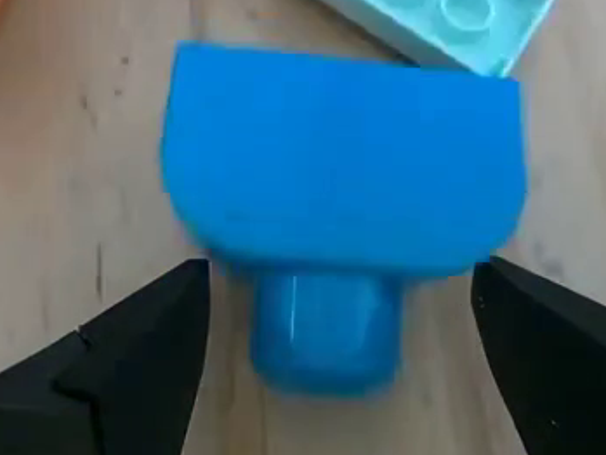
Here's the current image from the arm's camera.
Can you see if the blue block at (448, 4) is left of the fingertips? Return a boolean. False
What's the image-vertical offset of the blue block at (448, 4) from the gripper's line in the wrist camera? Reply in plain English. The gripper's vertical error to the blue block at (448, 4), expressed in its own frame, is 4.9 centimeters up.
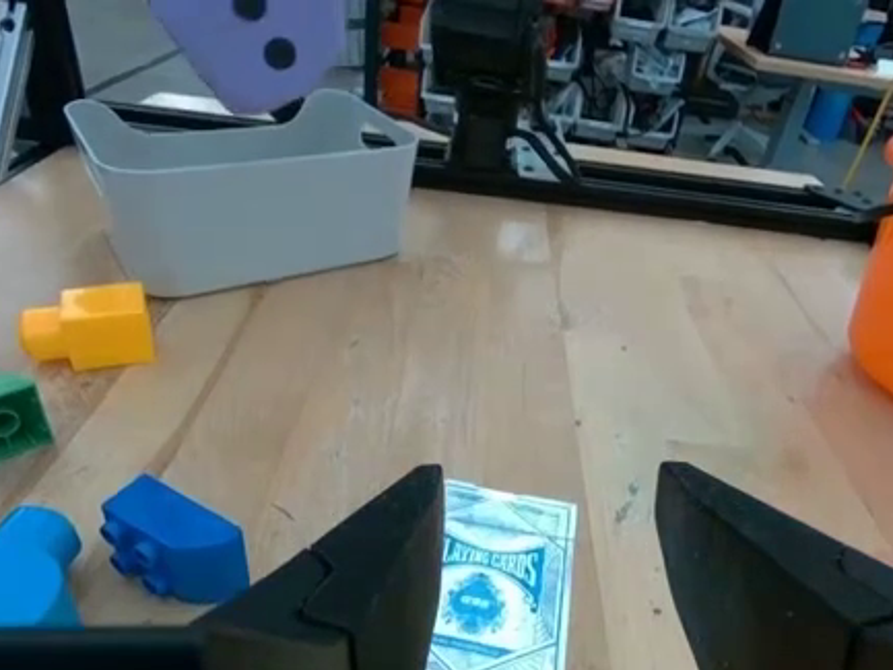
Can you see if the grey bin at (248, 205) is left of the fingertips? Return a boolean. True
What's the image-vertical offset of the grey bin at (248, 205) from the gripper's line in the wrist camera? Reply in plain English. The gripper's vertical error to the grey bin at (248, 205), expressed in its own frame, is 1.3 centimeters up.
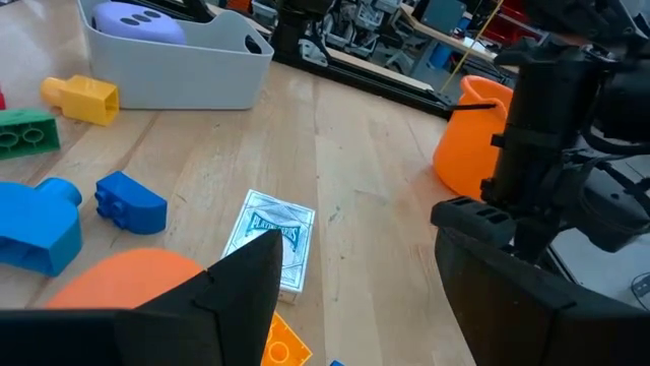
Can you see if the blue block at (129, 204) is left of the fingertips? Return a boolean. True
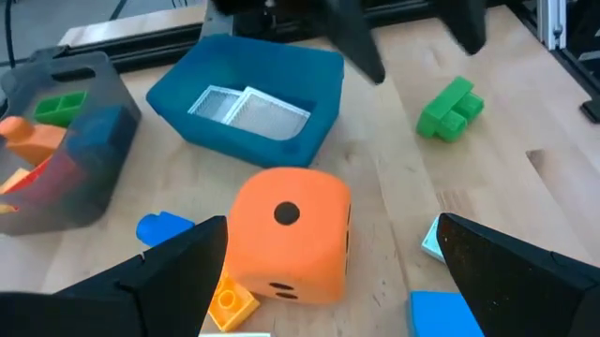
Can you see if the orange dotted die at (291, 210) is left of the fingertips? Return a boolean. True
